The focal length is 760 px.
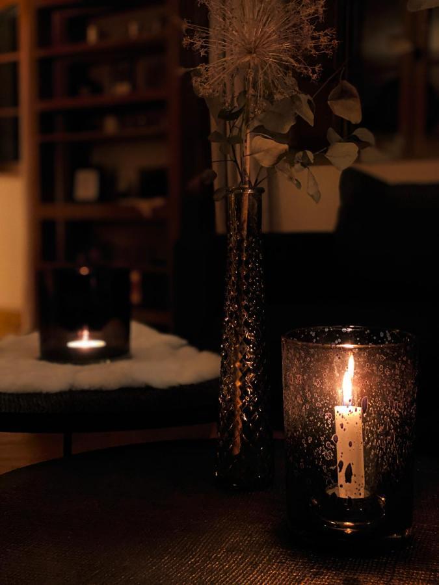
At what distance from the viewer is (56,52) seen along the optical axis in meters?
4.46

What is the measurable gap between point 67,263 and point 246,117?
409cm

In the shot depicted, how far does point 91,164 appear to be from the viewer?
4.81 m

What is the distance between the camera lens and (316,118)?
4.33 feet

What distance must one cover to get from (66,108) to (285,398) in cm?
417

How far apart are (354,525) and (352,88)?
0.42 m

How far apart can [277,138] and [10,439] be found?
5.21 ft

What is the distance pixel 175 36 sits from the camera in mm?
3971

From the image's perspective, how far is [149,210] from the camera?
4207mm

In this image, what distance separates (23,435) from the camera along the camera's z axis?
2.13 meters

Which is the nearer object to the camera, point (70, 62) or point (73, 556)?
point (73, 556)

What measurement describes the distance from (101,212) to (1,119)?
123cm

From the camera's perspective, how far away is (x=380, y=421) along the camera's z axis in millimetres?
617

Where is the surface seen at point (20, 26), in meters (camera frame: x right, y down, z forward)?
(-1.20, -1.61, 4.61)

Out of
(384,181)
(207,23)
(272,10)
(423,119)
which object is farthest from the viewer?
(423,119)

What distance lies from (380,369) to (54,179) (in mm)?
4380

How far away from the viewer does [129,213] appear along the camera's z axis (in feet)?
14.1

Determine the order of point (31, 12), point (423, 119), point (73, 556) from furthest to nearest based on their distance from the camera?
point (31, 12) > point (423, 119) > point (73, 556)

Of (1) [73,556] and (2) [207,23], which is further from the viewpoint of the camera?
(2) [207,23]

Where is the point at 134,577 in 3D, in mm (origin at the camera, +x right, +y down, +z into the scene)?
(-60, 202, 541)

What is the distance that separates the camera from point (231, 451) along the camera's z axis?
73cm

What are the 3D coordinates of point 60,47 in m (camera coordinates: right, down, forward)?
(-0.93, -1.43, 4.46)

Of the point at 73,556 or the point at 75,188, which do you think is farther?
the point at 75,188
